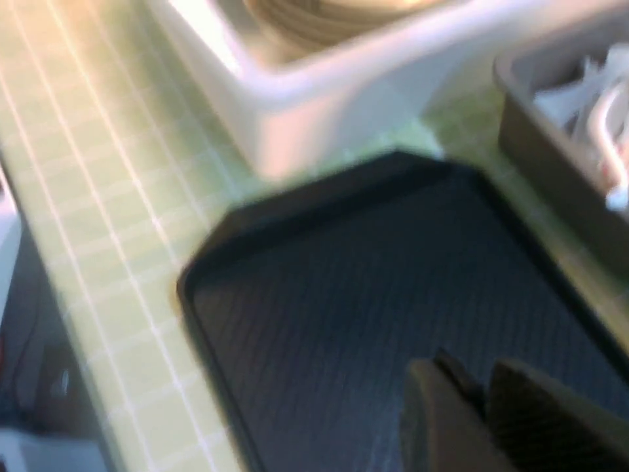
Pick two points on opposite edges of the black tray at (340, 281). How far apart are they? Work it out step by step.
Real span ≈ 30.8 cm
Opposite edges: (197, 345), (568, 282)
Span in pixels = √((568 − 197)² + (345 − 282)²) = 376 px
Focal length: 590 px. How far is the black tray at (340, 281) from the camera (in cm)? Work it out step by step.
Distance = focal length × real span ÷ span in pixels = 590 × 30.8 ÷ 376 = 48.3 cm
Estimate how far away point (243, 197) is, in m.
0.549
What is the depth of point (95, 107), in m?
0.600
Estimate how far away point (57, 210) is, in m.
0.540
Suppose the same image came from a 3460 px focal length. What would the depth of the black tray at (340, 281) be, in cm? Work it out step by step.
Distance = focal length × real span ÷ span in pixels = 3460 × 30.8 ÷ 376 = 283.4 cm
